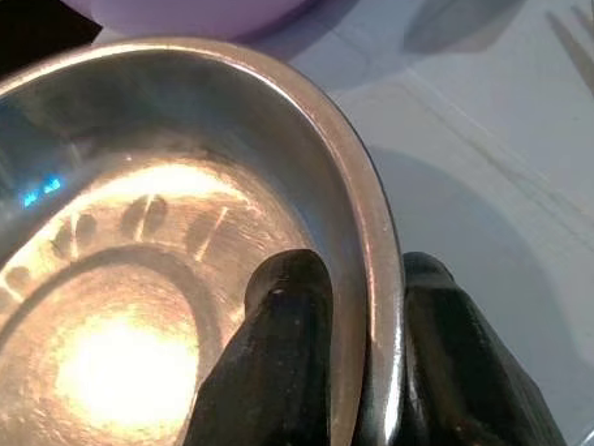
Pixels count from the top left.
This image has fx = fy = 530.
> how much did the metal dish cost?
can't tell from a photo
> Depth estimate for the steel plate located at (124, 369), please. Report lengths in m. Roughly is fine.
I'd estimate 0.13 m.
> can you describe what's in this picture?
a close-up of a shiny round metal dish with its rim between two dark gripper fingers, with part of something purple behind it on a pale surface.
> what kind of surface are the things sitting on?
they're on a pale, whitish surface with some faint lines on it.
